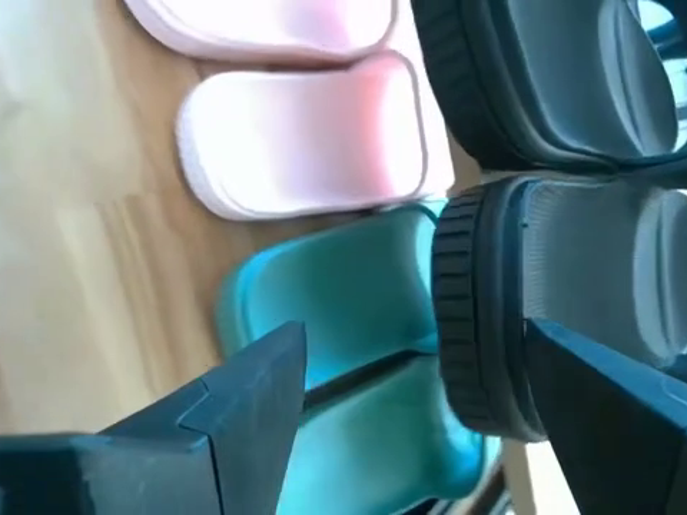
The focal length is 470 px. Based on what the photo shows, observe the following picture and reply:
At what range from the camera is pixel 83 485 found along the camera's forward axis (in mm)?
38

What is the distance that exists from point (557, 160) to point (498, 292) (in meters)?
0.053

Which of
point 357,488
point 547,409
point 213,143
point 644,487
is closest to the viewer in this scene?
point 644,487

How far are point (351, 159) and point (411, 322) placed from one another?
116 mm

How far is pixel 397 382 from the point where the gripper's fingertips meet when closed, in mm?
201

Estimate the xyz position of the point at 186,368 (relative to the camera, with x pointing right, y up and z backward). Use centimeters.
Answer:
(-7.9, -5.6, -24.0)

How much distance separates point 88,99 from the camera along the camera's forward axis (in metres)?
0.219

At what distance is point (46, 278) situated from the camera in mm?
202

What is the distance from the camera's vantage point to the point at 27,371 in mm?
195

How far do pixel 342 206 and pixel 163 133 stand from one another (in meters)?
0.105

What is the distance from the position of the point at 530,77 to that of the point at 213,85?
16.5cm

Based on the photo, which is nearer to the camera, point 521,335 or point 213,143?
point 521,335

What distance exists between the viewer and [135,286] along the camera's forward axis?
226 mm

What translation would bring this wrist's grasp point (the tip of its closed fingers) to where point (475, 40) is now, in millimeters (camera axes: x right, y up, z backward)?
(16, 74, -9)

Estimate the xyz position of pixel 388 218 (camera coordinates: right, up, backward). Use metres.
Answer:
(0.030, 0.026, -0.305)

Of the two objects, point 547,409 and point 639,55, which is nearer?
point 547,409

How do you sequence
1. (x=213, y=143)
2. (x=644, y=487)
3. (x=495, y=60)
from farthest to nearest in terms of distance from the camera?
(x=213, y=143) → (x=495, y=60) → (x=644, y=487)

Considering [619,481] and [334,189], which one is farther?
[334,189]

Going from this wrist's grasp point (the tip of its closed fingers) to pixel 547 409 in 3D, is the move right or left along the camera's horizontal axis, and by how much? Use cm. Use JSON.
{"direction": "right", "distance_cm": 2.2}

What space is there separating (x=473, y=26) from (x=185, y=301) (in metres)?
0.188

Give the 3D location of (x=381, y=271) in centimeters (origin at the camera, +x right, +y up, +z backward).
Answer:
(2.5, -0.9, -30.1)

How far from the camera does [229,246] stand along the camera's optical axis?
26.1cm

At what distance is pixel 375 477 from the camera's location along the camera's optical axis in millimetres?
288

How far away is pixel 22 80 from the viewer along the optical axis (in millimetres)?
202

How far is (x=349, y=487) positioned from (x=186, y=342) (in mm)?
130

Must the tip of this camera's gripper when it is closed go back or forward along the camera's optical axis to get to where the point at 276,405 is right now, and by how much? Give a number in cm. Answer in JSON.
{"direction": "back", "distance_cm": 2.5}

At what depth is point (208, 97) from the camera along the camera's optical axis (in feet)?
0.749
